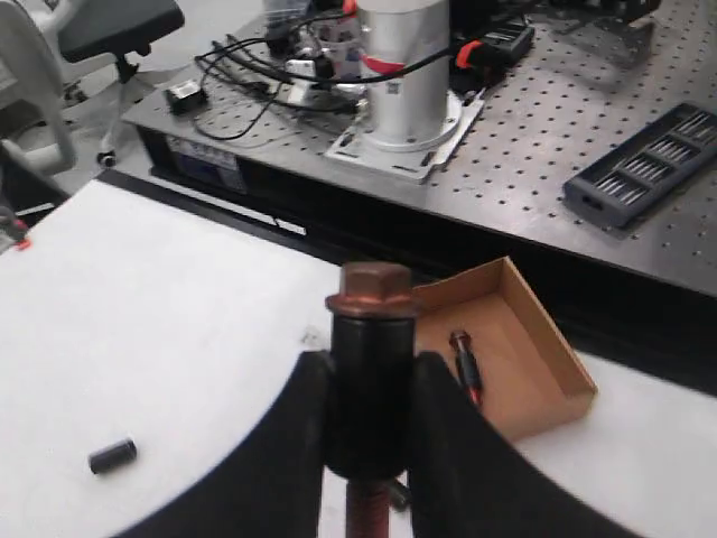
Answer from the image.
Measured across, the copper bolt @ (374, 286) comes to sixteen millimetres.
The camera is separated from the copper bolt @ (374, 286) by one hundred thirteen millimetres.
